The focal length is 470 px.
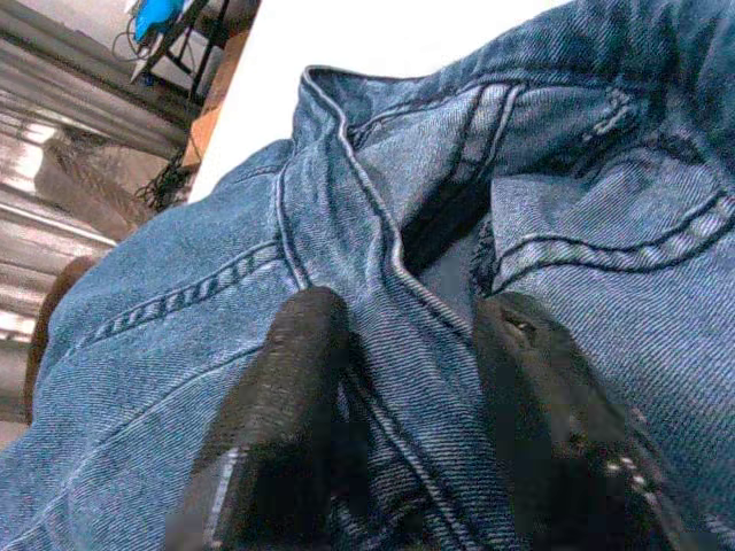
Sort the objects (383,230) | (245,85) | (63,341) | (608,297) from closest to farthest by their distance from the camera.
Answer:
(608,297)
(383,230)
(63,341)
(245,85)

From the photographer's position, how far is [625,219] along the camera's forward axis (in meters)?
0.102

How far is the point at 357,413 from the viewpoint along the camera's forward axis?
9.5 centimetres

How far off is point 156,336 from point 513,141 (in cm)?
11.2

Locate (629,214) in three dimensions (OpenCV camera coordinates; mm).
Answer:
(58, -14, 102)

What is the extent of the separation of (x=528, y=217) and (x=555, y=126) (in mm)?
27

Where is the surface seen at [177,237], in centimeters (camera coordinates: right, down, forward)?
(-6.8, -1.4, 16.6)

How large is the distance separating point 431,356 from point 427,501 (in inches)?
1.09

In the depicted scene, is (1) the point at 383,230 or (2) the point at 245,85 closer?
(1) the point at 383,230

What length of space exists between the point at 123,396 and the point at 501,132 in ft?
0.396

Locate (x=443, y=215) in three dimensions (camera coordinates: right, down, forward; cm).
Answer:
(2.1, -1.7, 12.7)

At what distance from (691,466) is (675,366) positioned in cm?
1.6

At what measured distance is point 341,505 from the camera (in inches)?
3.48

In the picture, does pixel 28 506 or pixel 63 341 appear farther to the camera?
pixel 63 341

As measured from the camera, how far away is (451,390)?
9.3cm

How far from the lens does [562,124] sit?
0.377 feet

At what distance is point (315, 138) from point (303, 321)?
0.107m

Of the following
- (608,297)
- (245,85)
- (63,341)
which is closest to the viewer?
(608,297)

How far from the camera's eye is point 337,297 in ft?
0.326

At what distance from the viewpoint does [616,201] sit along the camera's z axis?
0.345 feet

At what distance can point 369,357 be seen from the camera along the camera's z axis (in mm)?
100

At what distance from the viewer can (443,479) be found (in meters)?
0.084

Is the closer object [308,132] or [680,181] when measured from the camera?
[680,181]
